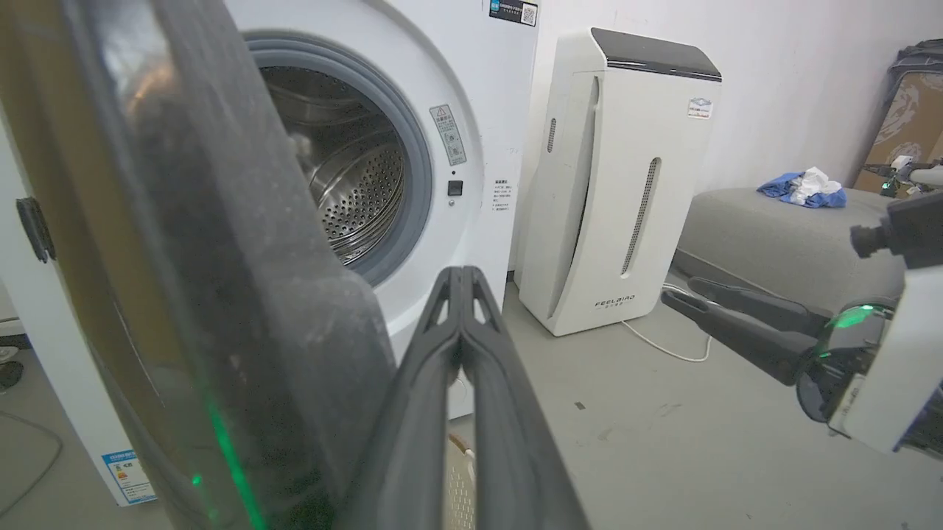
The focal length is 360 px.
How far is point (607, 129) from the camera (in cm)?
75.0
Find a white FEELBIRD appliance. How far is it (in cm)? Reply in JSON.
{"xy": [627, 183], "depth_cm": 82.7}
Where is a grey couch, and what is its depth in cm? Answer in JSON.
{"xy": [773, 235], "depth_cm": 103.0}
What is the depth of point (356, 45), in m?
0.398
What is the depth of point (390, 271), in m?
0.536
